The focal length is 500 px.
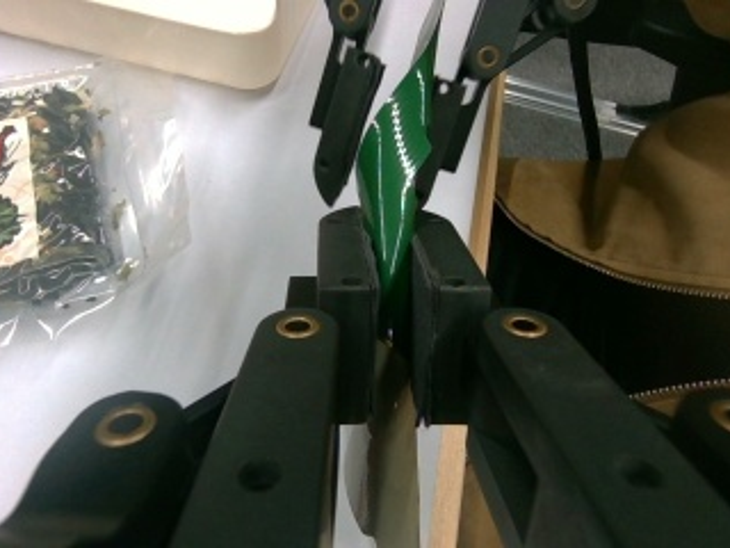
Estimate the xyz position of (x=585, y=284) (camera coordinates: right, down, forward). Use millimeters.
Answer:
(141, 7, 323)

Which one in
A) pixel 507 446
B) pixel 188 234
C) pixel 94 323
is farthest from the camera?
pixel 188 234

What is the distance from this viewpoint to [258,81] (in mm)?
311

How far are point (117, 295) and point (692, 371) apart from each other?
0.979 feet

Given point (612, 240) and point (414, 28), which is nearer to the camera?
point (612, 240)

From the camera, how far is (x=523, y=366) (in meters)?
0.070

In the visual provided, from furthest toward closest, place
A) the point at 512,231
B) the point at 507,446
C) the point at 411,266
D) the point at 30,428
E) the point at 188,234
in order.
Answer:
the point at 512,231
the point at 188,234
the point at 30,428
the point at 411,266
the point at 507,446

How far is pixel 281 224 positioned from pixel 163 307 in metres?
0.078

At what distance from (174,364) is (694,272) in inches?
10.89

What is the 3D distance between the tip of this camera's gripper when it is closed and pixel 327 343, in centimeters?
3.7

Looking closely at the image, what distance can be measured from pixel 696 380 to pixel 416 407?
0.231 m

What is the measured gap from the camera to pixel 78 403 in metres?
0.223

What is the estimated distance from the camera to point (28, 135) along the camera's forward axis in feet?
0.884

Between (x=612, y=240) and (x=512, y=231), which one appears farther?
(x=512, y=231)

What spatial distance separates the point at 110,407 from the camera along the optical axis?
6.3 centimetres

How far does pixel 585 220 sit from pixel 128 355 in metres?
0.297

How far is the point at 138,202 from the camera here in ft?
0.883

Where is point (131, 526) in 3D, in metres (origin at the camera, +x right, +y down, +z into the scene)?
(-0.023, 0.025, 0.048)

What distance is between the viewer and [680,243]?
0.938 ft

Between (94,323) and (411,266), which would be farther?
(94,323)

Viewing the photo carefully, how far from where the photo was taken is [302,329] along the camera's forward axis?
0.081 metres

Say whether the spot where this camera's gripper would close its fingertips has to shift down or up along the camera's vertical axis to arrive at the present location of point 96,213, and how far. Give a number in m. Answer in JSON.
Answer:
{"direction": "up", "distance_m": 0.027}

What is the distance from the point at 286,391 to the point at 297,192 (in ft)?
0.774

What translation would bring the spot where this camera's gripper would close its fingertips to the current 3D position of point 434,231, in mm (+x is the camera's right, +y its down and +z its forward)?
(14, -5, -1)

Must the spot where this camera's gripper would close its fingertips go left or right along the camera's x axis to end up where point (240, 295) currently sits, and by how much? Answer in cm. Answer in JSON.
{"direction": "left", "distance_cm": 6.6}

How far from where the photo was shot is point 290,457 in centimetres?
5.4

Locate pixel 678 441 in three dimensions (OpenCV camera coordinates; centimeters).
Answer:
(4.0, 2.1, 6.4)
